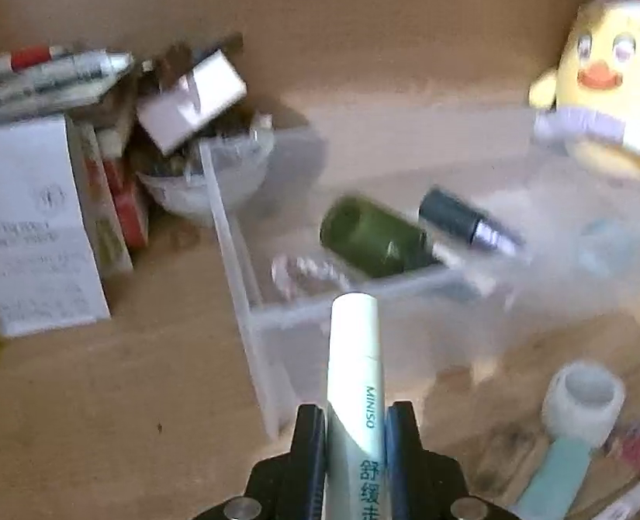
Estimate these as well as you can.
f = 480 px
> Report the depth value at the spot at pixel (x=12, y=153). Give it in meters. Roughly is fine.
Approximately 0.21 meters.
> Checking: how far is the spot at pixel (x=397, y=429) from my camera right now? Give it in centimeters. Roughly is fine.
Approximately 10 centimeters.
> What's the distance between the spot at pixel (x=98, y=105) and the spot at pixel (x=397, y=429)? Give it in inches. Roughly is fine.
Approximately 10 inches.
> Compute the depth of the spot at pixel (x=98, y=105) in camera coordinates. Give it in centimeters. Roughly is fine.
Approximately 25 centimeters.
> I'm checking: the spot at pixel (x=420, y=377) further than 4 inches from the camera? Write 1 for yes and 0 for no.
1
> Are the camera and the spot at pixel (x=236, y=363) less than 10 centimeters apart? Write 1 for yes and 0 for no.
0
